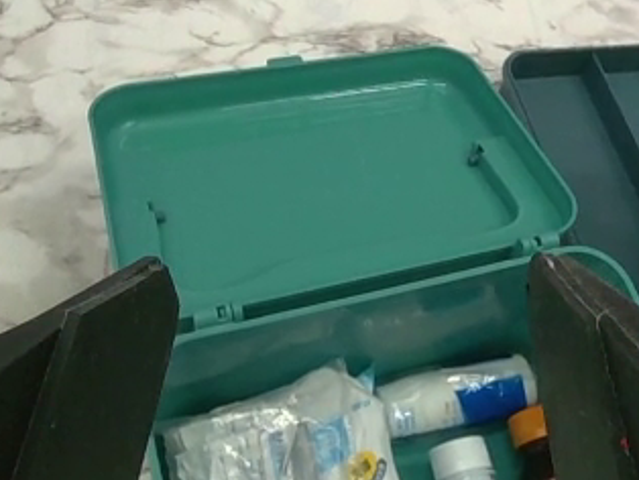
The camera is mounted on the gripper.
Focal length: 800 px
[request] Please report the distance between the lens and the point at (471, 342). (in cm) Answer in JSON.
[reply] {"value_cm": 41.6}
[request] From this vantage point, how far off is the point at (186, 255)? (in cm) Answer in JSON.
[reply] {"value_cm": 37.2}
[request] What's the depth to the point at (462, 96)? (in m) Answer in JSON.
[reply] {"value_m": 0.454}
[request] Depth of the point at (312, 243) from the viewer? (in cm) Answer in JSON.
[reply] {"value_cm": 38.2}
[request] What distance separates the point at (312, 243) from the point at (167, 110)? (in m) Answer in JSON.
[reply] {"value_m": 0.113}
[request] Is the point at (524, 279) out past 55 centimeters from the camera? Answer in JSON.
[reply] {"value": false}
